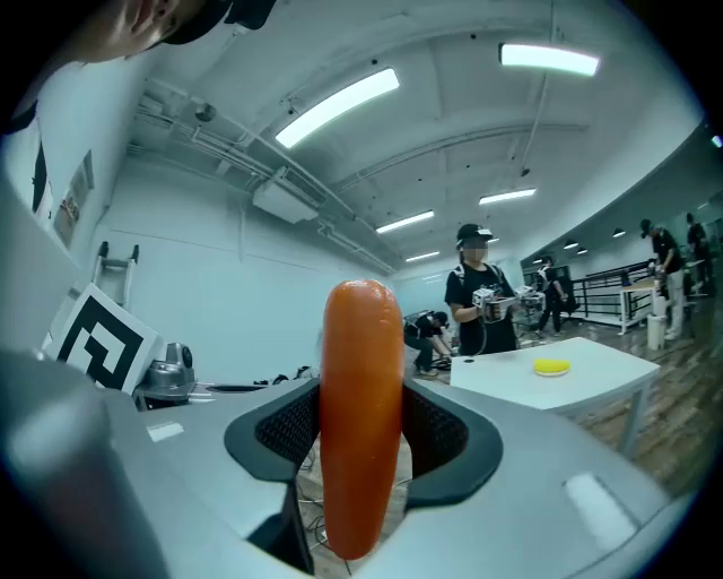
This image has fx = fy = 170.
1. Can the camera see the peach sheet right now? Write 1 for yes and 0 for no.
0
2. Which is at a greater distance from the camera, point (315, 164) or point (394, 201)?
point (394, 201)
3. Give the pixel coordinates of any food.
(362, 417)
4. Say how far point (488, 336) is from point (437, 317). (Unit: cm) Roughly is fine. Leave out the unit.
137
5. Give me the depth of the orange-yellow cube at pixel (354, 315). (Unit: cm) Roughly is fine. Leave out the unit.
Not in frame
